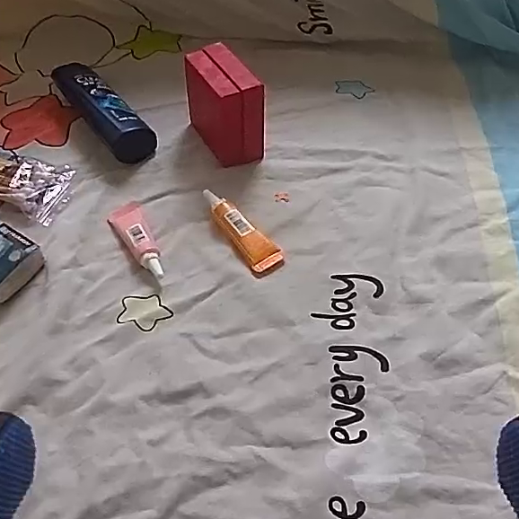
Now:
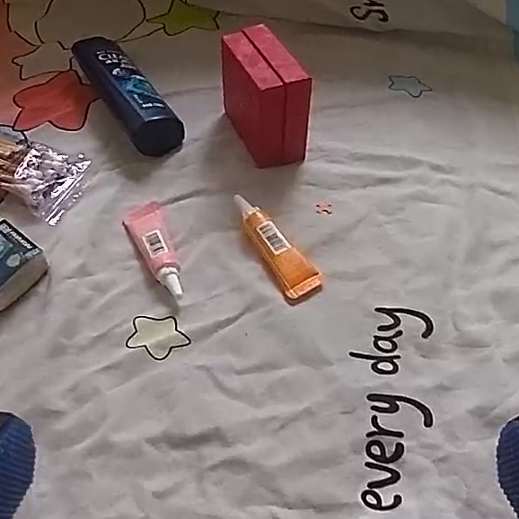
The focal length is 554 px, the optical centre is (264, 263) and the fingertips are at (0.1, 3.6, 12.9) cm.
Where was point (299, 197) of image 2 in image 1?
[259, 189]
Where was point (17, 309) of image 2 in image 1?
[19, 298]
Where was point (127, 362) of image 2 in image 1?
[119, 335]
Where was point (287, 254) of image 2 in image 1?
[252, 235]
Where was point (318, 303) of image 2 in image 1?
[281, 275]
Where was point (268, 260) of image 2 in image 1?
[235, 242]
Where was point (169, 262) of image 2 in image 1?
[151, 248]
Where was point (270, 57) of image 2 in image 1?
[228, 70]
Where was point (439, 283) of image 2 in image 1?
[387, 252]
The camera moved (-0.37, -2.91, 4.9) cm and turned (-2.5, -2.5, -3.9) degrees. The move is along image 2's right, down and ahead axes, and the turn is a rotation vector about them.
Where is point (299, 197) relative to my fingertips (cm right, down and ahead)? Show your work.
Match in image 1: (259, 189)
Lens distortion: small
With the camera's turn undone = (259, 189) rotated by (2.5, 2.5, 3.9) degrees = (289, 165)
Disparity in y = 165 - 197 = -32 px
Pixels from centre = 165 - 263 = -98 px
Depth = (focal length * move down - pixels from centre * move ahead) / disparity = (554 * (-2.91) - (-98) * 4.9) / (-32) = (-1612.14 - (-480.2)) / (-32) = -1131.94 / (-32) = 35.4 cm
Right of the camera = (x - centre x) * depth / focal length = (299 - 264) * 35.4 / 554 = 2.2 cm
Down from the camera = (y - centre y) * depth / focal length = (197 - 263) * 35.4 / 554 = -4.2 cm
Offset = (right, down, depth) - fingertips = (2.2, -4.2, 35.4) - (0.1, 3.6, 12.9) = (2.1, -7.8, 22.5) cm
Between the fingers? no
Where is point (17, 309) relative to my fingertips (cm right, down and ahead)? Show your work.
Match in image 1: (19, 298)
Lens distortion: large, but it has little effect on this depth
With the camera's turn undone = (19, 298) rotated by (2.5, 2.5, 3.9) degrees = (47, 258)
Disparity in y = 258 - 309 = -51 px
Pixels from centre = 258 - 263 = -5 px
Depth = (focal length * move down - pixels from centre * move ahead) / disparity = (554 * (-2.91) - (-5) * 4.9) / (-51) = (-1612.14 - (-24.5)) / (-51) = -1587.64 / (-51) = 31.1 cm
Right of the camera ~ -15.0 cm
Down from the camera ~ 2.8 cm
Offset = (right, down, depth) - fingertips = (-15.0, 2.8, 31.1) - (0.1, 3.6, 12.9) = (-15.1, -0.8, 18.2) cm
Between the fingers? no
